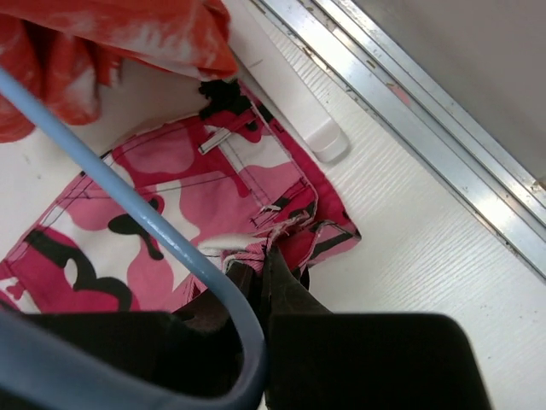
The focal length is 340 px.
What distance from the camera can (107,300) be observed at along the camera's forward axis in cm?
33.0

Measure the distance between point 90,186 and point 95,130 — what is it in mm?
55

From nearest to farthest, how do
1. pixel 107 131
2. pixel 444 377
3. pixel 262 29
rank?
1. pixel 444 377
2. pixel 262 29
3. pixel 107 131

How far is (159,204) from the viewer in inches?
11.88

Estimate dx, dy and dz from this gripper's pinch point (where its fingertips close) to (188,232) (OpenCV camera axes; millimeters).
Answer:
(-72, 3, 151)

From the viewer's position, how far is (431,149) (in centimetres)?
29.4

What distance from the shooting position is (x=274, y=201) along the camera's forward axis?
292 millimetres

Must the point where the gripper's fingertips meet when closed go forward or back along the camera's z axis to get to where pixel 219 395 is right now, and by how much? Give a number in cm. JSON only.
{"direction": "back", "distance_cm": 8.9}

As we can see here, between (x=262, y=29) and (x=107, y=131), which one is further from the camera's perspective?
(x=107, y=131)

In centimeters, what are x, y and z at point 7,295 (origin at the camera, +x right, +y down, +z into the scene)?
(-27.6, 9.1, 34.4)

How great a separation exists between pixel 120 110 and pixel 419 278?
316mm

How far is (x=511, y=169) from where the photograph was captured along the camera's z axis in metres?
0.289

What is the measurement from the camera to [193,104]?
30.5 cm

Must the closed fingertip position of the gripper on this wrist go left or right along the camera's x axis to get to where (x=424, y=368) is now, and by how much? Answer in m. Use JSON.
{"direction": "right", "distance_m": 0.019}

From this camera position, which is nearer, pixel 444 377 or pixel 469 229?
pixel 444 377

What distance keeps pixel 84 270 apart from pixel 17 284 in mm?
79

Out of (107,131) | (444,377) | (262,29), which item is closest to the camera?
(444,377)

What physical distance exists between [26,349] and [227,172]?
0.889 feet

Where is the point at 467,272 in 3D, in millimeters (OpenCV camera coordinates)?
(166, 56, 288)

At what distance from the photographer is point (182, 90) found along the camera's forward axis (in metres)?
0.306

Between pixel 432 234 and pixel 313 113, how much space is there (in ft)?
0.474

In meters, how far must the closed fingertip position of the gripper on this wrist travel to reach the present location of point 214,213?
0.160

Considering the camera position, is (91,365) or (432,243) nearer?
(91,365)

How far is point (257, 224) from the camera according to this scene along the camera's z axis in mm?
293

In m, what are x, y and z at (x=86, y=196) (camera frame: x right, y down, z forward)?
(-0.185, -0.011, 0.329)

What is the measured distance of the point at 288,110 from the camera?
276 millimetres

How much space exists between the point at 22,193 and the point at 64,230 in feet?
0.231
